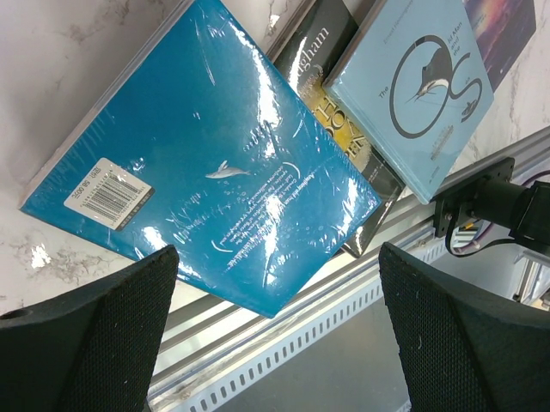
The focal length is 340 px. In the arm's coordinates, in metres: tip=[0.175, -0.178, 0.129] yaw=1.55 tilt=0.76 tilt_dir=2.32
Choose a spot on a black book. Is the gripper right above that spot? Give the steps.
Black book: pixel (321, 29)
Spot straight below the gripper: (201, 196)
Gap right in the picture ~ 0.108 m
Gap up in the picture ~ 0.103 m
Picture right, in the arm's axes = (cos(yaw), sin(yaw)) = (cos(1.55), sin(1.55)) = (0.021, 1.000)
Picture up, in the arm's axes = (-sin(yaw), cos(yaw)) = (-1.000, 0.021)
Move = gap right * picture right + gap up * picture up = 0.108 * (0.021, 1.000) + 0.103 * (-1.000, 0.021) = (-0.101, 0.110) m
Target = tip + move = (0.175, -0.178) + (-0.101, 0.110) = (0.074, -0.068) m
Length of the move = sqrt((-0.101)**2 + 0.110**2) = 0.149 m
Lined up (within 0.02 m)? 0.149 >= 0.02, so no
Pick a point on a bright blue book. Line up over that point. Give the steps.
Bright blue book: pixel (201, 156)
Spot straight below the gripper: (201, 196)
Gap right in the picture ~ 0.000 m
Gap up in the picture ~ 0.026 m
Picture right, in the arm's axes = (cos(yaw), sin(yaw)) = (cos(1.55), sin(1.55)) = (0.021, 1.000)
Picture up, in the arm's axes = (-sin(yaw), cos(yaw)) = (-1.000, 0.021)
Move = gap right * picture right + gap up * picture up = 0.000 * (0.021, 1.000) + 0.026 * (-1.000, 0.021) = (-0.026, 0.001) m
Target = tip + move = (0.175, -0.178) + (-0.026, 0.001) = (0.149, -0.177) m
Length of the move = sqrt((-0.026)**2 + 0.001**2) = 0.026 m
Lined up to begin with (within 0.02 m)? 0.026 >= 0.02, so no
